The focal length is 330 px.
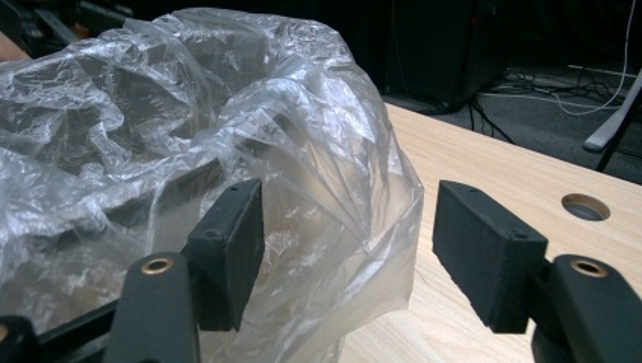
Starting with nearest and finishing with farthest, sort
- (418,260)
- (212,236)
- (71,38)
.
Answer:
(212,236) < (71,38) < (418,260)

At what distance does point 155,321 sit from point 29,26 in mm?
311

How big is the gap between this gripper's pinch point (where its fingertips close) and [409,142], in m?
0.474

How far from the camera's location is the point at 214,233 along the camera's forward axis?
0.069m

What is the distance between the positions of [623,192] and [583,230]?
102 millimetres

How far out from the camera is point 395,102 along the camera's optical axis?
6.310 ft

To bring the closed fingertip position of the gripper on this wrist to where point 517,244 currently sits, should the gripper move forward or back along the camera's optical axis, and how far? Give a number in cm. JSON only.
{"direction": "back", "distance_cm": 4.5}

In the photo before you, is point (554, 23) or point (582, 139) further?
point (554, 23)

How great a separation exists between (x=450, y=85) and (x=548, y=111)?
0.573 meters

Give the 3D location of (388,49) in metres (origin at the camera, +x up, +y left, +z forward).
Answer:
(0.709, -0.365, 1.761)

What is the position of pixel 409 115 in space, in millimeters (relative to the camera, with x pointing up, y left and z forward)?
(125, -170, 628)

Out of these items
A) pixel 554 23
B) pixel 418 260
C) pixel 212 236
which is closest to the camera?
pixel 212 236

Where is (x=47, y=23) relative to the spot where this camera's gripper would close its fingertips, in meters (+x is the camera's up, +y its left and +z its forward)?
(0.131, 0.223, 0.145)

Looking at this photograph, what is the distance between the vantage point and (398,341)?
30.7 centimetres

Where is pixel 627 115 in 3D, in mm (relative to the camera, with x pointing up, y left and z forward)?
(232, -1087, 1158)

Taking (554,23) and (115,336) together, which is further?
(554,23)

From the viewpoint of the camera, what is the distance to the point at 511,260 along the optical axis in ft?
0.226

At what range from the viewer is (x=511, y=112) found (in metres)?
1.815

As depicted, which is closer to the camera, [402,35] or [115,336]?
[115,336]

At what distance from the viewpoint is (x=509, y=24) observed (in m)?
1.810

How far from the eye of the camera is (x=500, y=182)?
0.460 m

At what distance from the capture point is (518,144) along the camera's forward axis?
1.596 metres

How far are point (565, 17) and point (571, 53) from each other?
21.7cm

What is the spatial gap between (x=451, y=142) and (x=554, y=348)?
1.722ft

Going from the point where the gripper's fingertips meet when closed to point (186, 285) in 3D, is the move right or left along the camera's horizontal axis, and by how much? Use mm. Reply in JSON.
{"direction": "left", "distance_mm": 33}

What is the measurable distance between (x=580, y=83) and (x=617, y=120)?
1.430 feet

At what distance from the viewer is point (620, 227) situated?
0.381 metres
